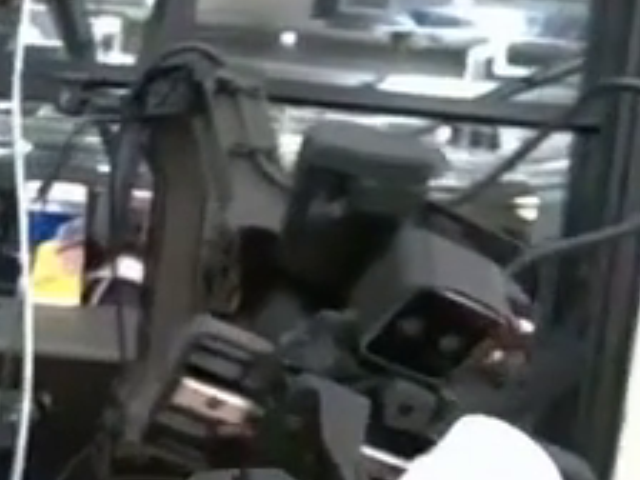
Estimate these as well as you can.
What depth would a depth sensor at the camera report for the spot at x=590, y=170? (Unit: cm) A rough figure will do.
86
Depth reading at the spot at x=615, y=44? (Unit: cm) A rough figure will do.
86
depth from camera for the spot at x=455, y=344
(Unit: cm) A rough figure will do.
38
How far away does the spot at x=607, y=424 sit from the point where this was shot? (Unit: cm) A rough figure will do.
81
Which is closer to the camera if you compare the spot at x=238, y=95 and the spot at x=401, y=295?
spot at x=401, y=295
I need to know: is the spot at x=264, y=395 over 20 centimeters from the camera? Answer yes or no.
yes
